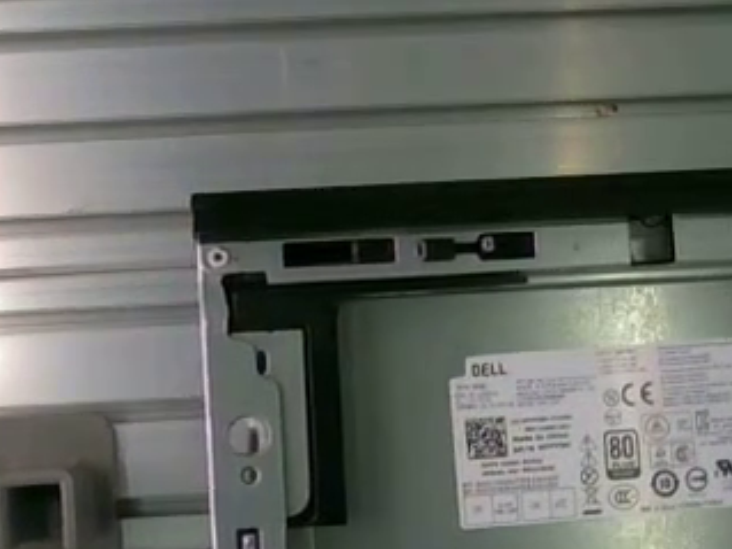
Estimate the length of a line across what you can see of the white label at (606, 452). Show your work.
Real size ~ 4.2 cm
Endpoints: (598, 349), (612, 516)
Apparent size = sqrt((612 - 598)**2 + (516 - 349)**2) = 168 px
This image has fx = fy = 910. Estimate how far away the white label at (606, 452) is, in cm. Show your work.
Depth = focal length * real size / apparent size = 910 * 4.2 / 168 = 22.8 cm
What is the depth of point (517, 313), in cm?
22.4
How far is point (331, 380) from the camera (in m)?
0.211
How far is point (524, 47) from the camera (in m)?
0.388
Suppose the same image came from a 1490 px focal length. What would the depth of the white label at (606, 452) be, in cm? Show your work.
Depth = focal length * real size / apparent size = 1490 * 4.2 / 168 = 37.2 cm
